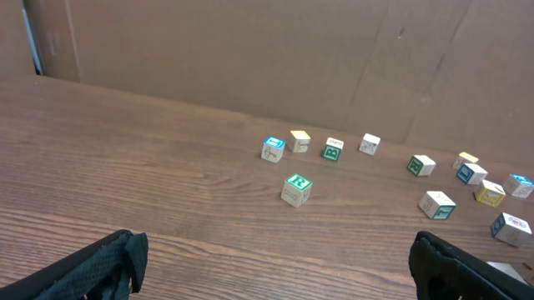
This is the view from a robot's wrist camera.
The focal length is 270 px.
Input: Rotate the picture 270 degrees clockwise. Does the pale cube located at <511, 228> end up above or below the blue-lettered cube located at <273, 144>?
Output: Above
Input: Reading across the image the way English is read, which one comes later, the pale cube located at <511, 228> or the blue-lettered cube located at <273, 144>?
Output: The pale cube
